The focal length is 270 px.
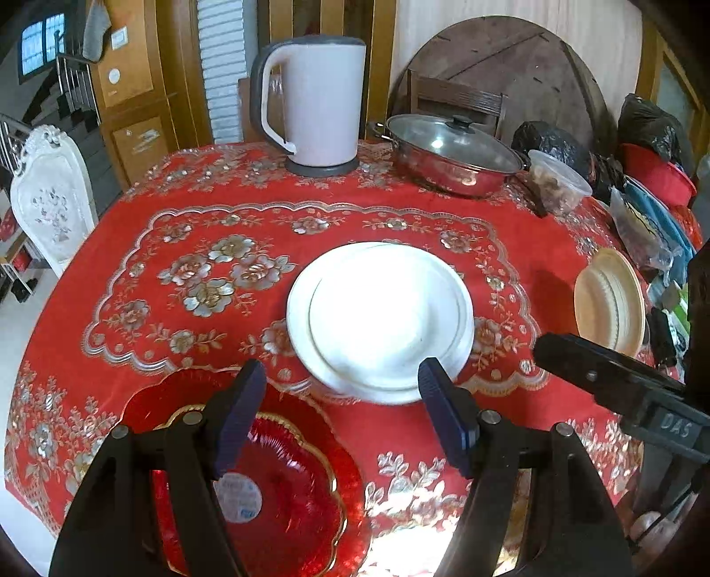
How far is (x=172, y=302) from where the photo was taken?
0.887 ft

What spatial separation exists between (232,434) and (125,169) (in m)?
1.365

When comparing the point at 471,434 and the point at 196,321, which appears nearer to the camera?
the point at 471,434

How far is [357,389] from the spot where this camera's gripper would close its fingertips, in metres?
0.051

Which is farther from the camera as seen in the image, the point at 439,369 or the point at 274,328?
the point at 274,328

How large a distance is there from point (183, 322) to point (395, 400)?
225 millimetres

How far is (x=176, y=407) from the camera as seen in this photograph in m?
0.163

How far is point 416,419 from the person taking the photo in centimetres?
20.8

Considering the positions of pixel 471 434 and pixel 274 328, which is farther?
pixel 274 328

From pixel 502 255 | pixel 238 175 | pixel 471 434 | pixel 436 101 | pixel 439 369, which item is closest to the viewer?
pixel 471 434

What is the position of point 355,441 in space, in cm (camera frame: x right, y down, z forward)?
(1.1, 12.1, 19.5)

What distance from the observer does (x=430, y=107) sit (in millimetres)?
759

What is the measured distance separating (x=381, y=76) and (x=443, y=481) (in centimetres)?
107.9

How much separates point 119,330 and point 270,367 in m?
0.200

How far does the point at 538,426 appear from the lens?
0.193m

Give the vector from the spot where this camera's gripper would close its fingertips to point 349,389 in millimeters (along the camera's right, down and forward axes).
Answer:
(5, 29, 40)

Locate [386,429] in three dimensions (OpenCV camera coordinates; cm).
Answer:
(3.7, 11.4, 20.2)

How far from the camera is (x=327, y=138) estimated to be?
396mm

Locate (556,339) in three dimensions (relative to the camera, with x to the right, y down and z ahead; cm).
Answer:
(10.9, 2.4, 10.6)

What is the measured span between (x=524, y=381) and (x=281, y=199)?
40.3 cm

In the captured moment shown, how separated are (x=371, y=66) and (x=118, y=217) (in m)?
0.892

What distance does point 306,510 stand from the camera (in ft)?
0.482

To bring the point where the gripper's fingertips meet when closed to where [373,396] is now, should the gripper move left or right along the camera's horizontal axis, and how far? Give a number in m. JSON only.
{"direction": "right", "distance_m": 0.021}

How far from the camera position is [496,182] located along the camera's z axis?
374mm

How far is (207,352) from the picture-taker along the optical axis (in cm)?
23.7

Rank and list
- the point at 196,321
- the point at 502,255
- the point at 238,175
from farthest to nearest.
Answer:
the point at 238,175 > the point at 502,255 > the point at 196,321

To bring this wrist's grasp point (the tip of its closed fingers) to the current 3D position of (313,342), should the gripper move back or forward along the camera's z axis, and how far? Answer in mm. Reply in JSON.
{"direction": "forward", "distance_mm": 69}
